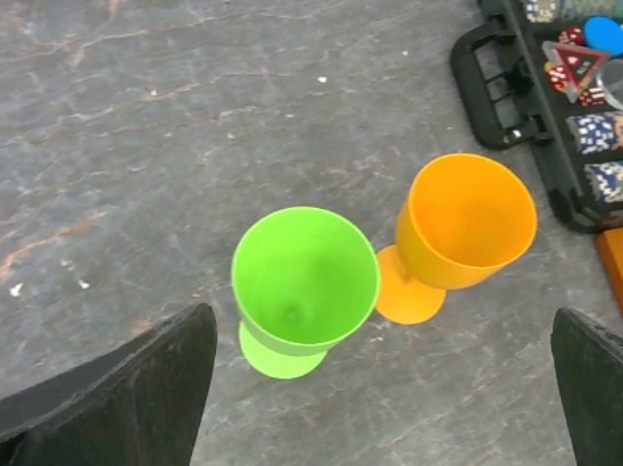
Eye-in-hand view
> If the green cup at <304, 260> is to end up where the orange cup at <468, 213> is now, must it go right or left in the camera view?
A: left
B: right
B
> To shove the orange cup at <468, 213> toward the middle of the image, which side of it do you press on, right or left?
A: left
B: right
B
